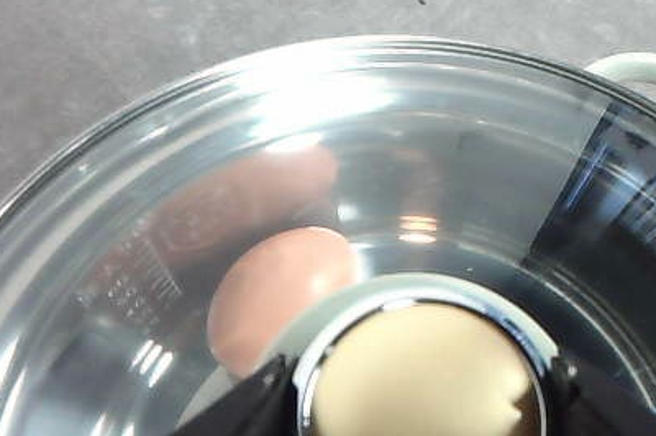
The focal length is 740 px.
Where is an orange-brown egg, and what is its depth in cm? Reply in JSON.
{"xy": [279, 294], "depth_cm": 22.1}
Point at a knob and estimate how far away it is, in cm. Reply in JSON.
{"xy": [423, 422], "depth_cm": 11.2}
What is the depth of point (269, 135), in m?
0.22
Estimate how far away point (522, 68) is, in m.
0.23
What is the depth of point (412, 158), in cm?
23.2
